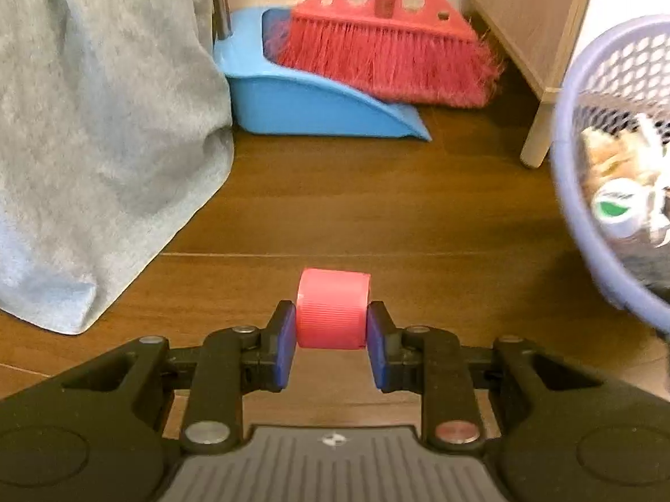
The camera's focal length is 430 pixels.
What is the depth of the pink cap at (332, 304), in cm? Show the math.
Physical size: about 2.6 cm
Edge pixels: (329, 348), (335, 270)
Apparent size = sqrt((335 - 329)^2 + (348 - 270)^2) = 78 px
Distance from the camera = focal length * physical size / apparent size = 430 * 2.6 / 78 = 14.3 cm
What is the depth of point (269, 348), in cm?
9.8
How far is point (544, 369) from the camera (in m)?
0.080
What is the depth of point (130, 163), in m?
0.334
